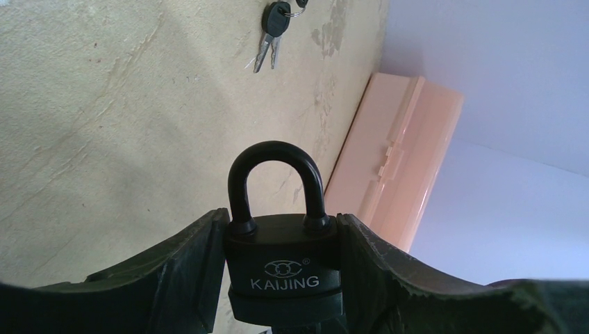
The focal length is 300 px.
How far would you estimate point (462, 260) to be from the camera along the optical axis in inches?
30.87

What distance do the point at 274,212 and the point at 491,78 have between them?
60.9cm

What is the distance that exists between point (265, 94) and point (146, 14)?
139 millimetres

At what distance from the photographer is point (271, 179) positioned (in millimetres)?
363

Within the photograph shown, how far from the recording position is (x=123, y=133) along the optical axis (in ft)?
0.50

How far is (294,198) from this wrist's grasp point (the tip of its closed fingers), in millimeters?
336

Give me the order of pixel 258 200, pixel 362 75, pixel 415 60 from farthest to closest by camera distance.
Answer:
1. pixel 415 60
2. pixel 362 75
3. pixel 258 200

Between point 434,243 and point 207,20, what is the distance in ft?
2.68

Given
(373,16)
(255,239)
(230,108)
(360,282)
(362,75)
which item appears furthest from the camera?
(362,75)

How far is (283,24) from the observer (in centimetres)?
23.3

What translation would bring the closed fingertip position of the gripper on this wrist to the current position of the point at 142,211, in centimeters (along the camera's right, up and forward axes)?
(-8.9, -0.1, 3.5)

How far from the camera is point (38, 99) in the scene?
11.2 centimetres

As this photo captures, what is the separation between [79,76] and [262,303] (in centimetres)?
12.5

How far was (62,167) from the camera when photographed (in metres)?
0.13

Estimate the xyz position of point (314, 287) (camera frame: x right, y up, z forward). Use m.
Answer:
(0.007, -0.054, 0.136)

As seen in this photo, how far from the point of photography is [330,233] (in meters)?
0.13

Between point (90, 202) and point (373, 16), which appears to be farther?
point (373, 16)

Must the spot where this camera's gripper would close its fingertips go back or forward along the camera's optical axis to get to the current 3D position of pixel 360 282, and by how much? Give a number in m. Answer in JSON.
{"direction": "back", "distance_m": 0.051}

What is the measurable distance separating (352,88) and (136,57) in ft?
1.62

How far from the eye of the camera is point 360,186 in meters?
0.66

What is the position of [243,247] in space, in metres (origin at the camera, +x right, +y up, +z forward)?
(-0.024, -0.034, 0.129)

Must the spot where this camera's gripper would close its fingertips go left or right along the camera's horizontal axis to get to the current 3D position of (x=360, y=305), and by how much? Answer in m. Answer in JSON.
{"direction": "right", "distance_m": 0.028}

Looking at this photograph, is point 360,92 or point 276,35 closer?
point 276,35

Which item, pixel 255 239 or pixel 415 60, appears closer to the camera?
pixel 255 239

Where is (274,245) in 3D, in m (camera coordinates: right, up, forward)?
(-0.011, -0.033, 0.128)

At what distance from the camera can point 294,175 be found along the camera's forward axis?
0.44m

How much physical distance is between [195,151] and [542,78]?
29.43 inches
